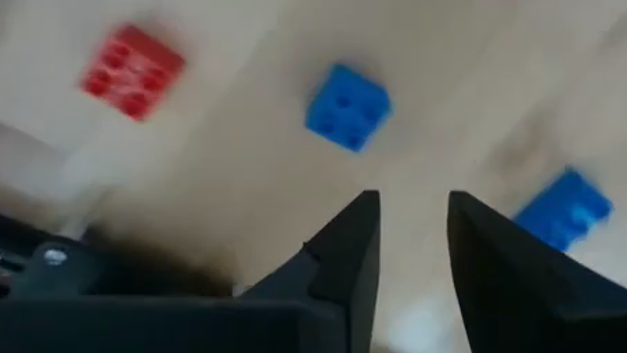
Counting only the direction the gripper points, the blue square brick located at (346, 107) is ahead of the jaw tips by 4in.
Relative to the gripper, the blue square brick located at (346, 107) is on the left.
